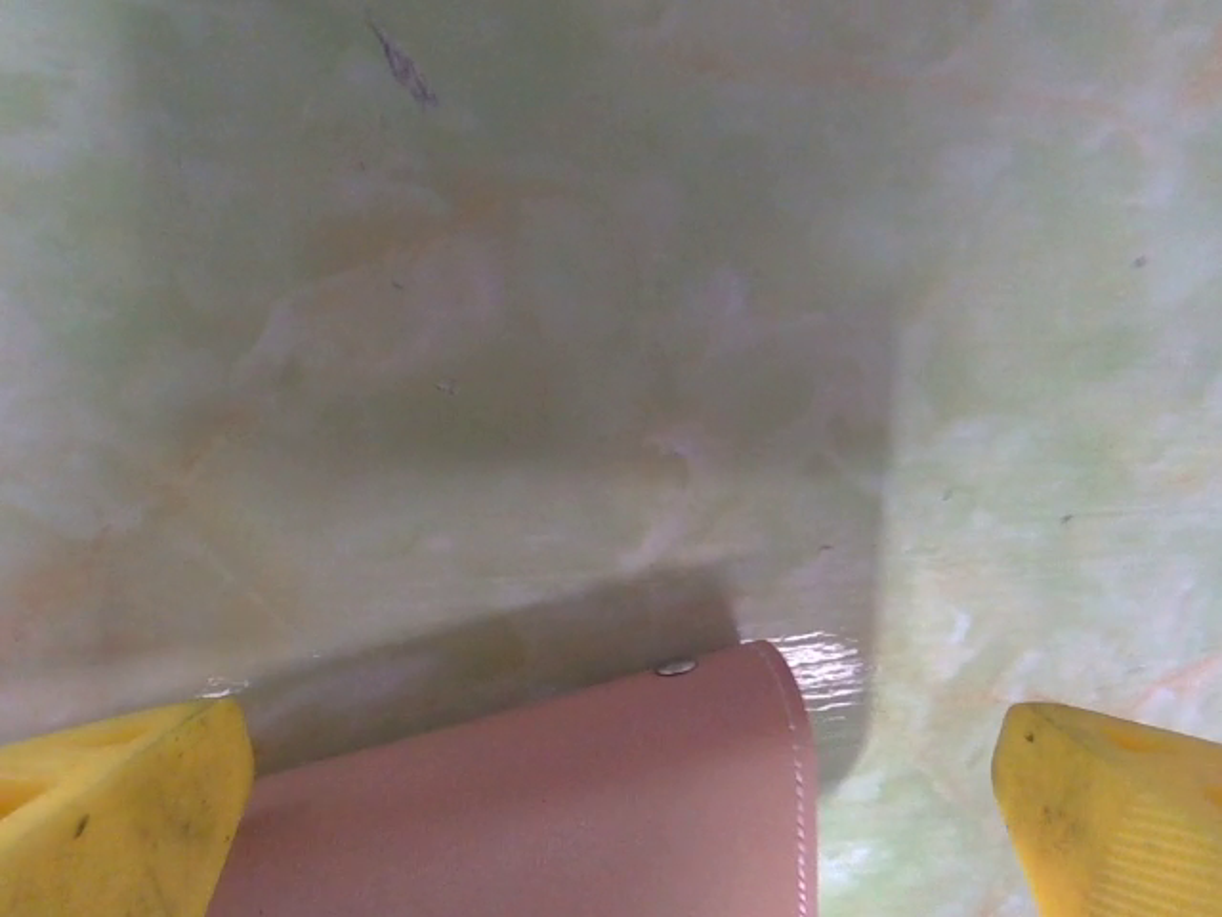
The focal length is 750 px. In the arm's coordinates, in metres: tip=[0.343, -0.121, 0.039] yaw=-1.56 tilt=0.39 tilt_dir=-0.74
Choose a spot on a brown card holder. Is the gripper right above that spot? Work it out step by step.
Brown card holder: at (652, 793)
Where the gripper would land: (575, 606)
Gap right in the picture: about 0.005 m
Gap up in the picture: about -0.017 m
Picture right, in the arm's axes = (cos(yaw), sin(yaw)) = (cos(-1.56), sin(-1.56)) = (0.011, -1.000)
Picture up, in the arm's axes = (-sin(yaw), cos(yaw)) = (1.000, 0.011)
Move = gap right * picture right + gap up * picture up = 0.005 * (0.011, -1.000) + (-0.017) * (1.000, 0.011) = (-0.017, -0.005) m
Target = tip + move = (0.343, -0.121) + (-0.017, -0.005) = (0.326, -0.126) m
Length of the move = sqrt((-0.017)^2 + (-0.005)^2) = 0.018 m
Lined up (within 0.02 m)? 0.018 < 0.02, so yes
